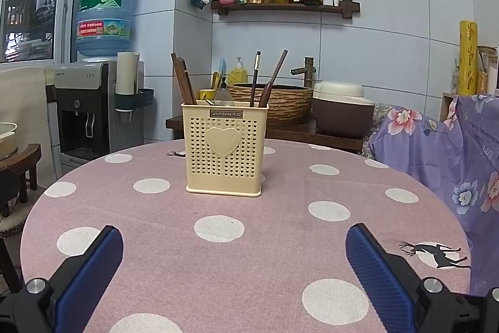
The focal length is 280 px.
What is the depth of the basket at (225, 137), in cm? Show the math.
Real size: about 15.5 cm
Edge pixels: (219, 194), (224, 106)
Size in pixels = sqrt((224 - 219)^2 + (194 - 106)^2) = 88 px
Distance = focal length * real size / size in pixels = 280 * 15.5 / 88 = 49.3 cm
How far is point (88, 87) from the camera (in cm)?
99.0
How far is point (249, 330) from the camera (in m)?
0.211
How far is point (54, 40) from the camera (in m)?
1.059
